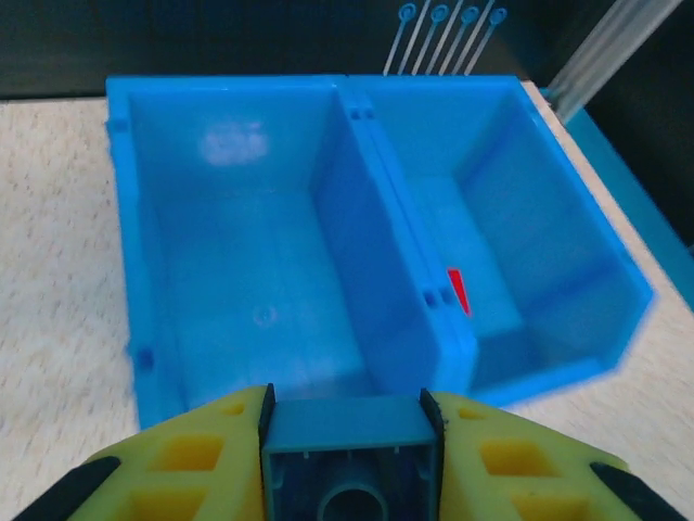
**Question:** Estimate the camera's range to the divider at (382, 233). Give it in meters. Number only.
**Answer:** 0.258

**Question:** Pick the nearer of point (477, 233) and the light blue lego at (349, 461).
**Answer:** light blue lego at (349, 461)

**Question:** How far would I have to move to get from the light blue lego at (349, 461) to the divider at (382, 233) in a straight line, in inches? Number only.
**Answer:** 7.5

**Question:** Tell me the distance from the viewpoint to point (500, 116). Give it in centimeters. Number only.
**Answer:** 35.7

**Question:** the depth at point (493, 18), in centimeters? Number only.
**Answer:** 44.8

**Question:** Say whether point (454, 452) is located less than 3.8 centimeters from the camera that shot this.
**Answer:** No.

